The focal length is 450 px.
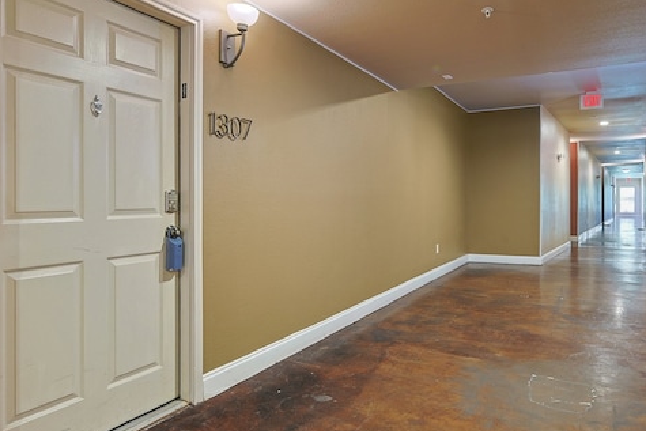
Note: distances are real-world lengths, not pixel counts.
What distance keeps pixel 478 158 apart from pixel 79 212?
260 inches

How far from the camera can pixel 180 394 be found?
8.39 feet

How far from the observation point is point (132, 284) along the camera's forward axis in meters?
2.30

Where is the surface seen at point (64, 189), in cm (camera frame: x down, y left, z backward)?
(-11, 108, -201)

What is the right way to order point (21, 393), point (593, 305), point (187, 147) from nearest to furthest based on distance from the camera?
point (21, 393) < point (187, 147) < point (593, 305)

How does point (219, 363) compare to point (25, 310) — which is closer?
point (25, 310)

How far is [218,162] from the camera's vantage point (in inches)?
103

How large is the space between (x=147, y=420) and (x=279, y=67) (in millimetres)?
2219

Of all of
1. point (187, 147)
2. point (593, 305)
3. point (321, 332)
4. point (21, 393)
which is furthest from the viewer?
point (593, 305)

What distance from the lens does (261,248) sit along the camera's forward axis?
2960mm

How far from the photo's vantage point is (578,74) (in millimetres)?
4910

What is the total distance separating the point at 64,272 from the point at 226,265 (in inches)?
33.9

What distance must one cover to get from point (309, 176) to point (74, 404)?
78.0 inches

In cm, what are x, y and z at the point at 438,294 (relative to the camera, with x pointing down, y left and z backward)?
(92, -136, -512)

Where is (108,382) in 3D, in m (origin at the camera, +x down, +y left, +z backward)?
(0.77, 0.98, -2.21)

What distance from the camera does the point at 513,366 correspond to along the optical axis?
2.90 meters

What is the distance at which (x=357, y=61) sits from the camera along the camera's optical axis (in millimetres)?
3850

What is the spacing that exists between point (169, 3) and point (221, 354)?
1.93m

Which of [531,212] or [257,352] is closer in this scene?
[257,352]

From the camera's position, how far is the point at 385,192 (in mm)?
4599

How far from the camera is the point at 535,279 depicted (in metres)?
5.85

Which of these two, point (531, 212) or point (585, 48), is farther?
point (531, 212)

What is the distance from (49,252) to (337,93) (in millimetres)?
2447
